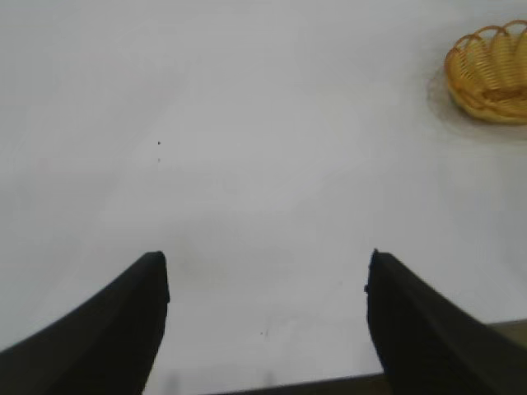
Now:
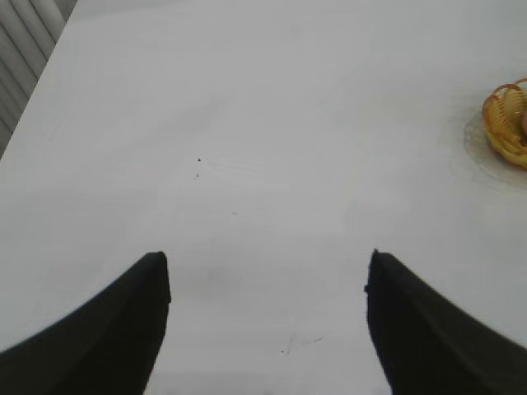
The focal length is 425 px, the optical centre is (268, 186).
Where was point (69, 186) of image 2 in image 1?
[17, 183]
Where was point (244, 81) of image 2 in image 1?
[196, 51]
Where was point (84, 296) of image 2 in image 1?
[48, 300]
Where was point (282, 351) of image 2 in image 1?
[261, 333]
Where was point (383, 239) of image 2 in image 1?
[354, 207]
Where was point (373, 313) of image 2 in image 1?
on the gripper
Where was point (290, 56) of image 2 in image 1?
[243, 20]
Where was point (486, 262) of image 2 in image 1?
[456, 220]
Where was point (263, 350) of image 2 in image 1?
[243, 334]
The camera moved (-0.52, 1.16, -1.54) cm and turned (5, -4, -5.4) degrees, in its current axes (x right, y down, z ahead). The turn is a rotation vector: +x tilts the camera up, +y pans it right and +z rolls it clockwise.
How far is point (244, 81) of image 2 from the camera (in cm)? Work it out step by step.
Match in image 1: (196, 51)
Lens distortion: small
Without the rotation = (196, 51) rotated by (-5, 4, 5.4) degrees = (238, 87)
Shift in x = 238 - 244 = -6 px, too small to triangulate
Depth ≈ 49.9 cm
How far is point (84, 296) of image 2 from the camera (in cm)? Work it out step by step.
Match in image 1: (48, 300)
Lens distortion: small
Without the rotation = (48, 300) rotated by (-5, 4, 5.4) degrees = (68, 316)
Shift in y = 316 - 296 = 20 px
Pixels from centre = 316 - 186 = 130 px
Depth = (focal length · move down - pixels from centre · move ahead) / shift = (425 · 1.16 - 130 · (-1.54)) / 20 = (493 - (-200.2)) / 20 = 693.2 / 20 = 34.7 cm
